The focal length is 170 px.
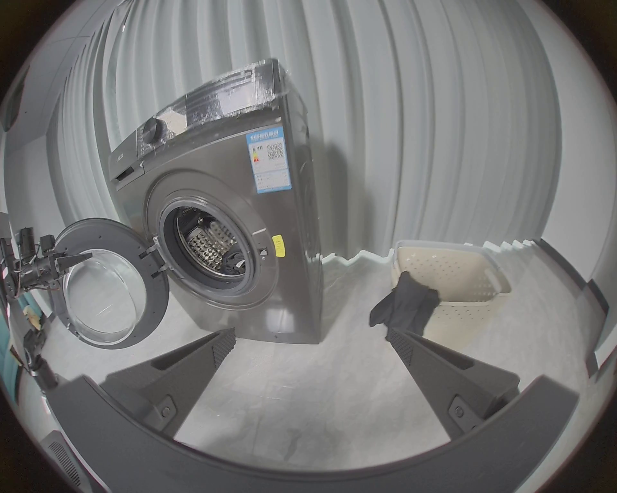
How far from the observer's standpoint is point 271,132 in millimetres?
243

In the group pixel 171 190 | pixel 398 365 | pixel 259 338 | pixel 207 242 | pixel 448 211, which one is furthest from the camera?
pixel 448 211

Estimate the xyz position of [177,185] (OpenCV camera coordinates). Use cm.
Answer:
(-31.4, -14.3, 32.0)

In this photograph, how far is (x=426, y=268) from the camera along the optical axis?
0.572 meters

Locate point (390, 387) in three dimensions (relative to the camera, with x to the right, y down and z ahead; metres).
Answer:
(0.280, 0.487, 0.427)

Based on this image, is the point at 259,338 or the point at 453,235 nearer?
the point at 259,338

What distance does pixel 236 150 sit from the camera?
262mm

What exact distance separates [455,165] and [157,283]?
1436 mm

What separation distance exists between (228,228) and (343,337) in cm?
59.8

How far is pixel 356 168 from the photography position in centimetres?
77.9

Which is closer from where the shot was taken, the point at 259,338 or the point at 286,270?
the point at 286,270

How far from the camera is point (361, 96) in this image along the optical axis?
24.27 inches

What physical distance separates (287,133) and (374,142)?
68.7 cm

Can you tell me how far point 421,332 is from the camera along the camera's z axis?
37.5 centimetres

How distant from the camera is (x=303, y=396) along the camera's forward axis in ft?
1.472

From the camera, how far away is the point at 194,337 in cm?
65.8

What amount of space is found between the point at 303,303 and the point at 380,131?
834mm

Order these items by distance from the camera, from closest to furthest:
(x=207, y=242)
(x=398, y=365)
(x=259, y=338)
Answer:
(x=398, y=365), (x=259, y=338), (x=207, y=242)

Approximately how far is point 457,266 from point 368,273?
49.3 centimetres

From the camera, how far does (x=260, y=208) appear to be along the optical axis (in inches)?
12.72

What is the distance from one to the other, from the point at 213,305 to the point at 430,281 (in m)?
0.854

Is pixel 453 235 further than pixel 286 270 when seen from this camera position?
Yes

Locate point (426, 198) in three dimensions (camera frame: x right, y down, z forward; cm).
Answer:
(68.4, -27.9, 83.1)
